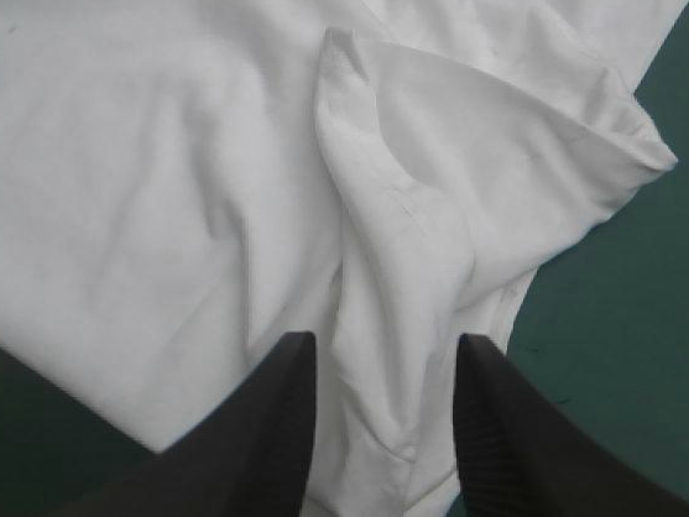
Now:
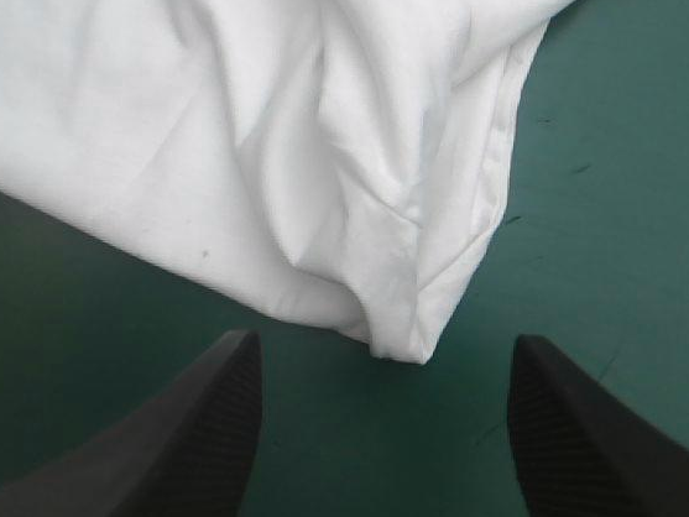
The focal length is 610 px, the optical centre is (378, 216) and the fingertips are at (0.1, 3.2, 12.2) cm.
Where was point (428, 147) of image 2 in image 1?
[428, 384]
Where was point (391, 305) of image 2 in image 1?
out of view
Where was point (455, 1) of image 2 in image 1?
[463, 250]
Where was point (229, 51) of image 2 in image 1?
[254, 253]
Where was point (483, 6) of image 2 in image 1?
[486, 253]
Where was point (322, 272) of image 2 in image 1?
[317, 497]
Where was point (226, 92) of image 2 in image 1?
[247, 289]
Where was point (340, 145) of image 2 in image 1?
[349, 381]
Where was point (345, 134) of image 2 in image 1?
[354, 371]
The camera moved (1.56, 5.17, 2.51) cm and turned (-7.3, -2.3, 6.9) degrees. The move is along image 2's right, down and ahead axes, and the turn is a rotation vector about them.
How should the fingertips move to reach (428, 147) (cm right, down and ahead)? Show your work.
Match in image 1: (428, 384)
Lens distortion: small
With the camera's turn undone = (428, 384) rotated by (7.3, 2.3, -6.9) degrees = (466, 295)
Parallax in y = 295 - 147 = 148 px
Pixels from centre = 295 - 216 = 79 px
Depth = (focal length * move down - pixels from centre * move ahead) / parallax = (610 * 5.17 - 79 * 2.51) / 148 = (3153.7 - 198.29) / 148 = 2955.41 / 148 = 20.0 cm
Right of the camera = (x - centre x) * depth / focal length = (428 - 378) * 20.0 / 610 = 1.6 cm
Down from the camera = (y - centre y) * depth / focal length = (147 - 216) * 20.0 / 610 = -2.3 cm
From the fingertips = (right, down, depth) - fingertips = (1.6, -2.3, 20.0) - (0.1, 3.2, 12.2) = (1.5, -5.5, 7.8) cm
Is that point where the fingertips would close? no
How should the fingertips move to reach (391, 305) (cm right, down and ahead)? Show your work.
Match in image 1: out of view, so can't triangulate
Depth ~ 19.3 cm
Right of the camera = (x - centre x) * depth / focal length = (391 - 378) * 19.3 / 610 = 0.4 cm
Down from the camera = (y - centre y) * depth / focal length = (305 - 216) * 19.3 / 610 = 2.8 cm
From the fingertips = (right, down, depth) - fingertips = (0.4, 2.8, 19.3) - (0.1, 3.2, 12.2) = (0.3, -0.4, 7.1) cm
Is that point where the fingertips would close? no
